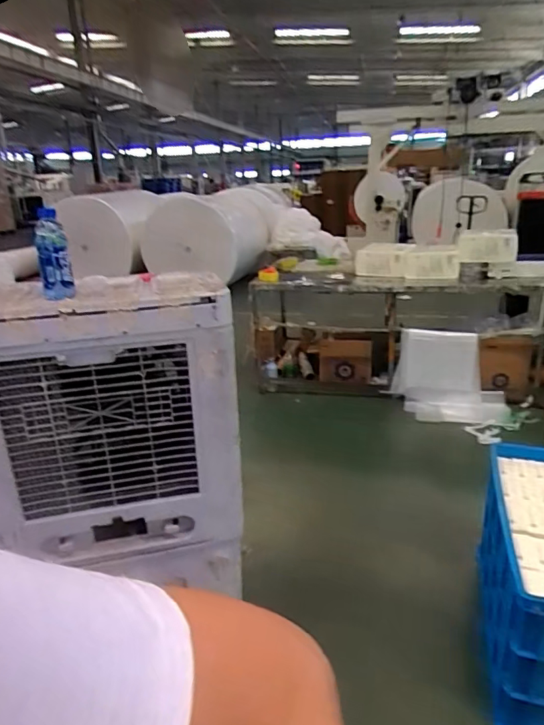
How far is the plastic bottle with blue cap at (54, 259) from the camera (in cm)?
115.7
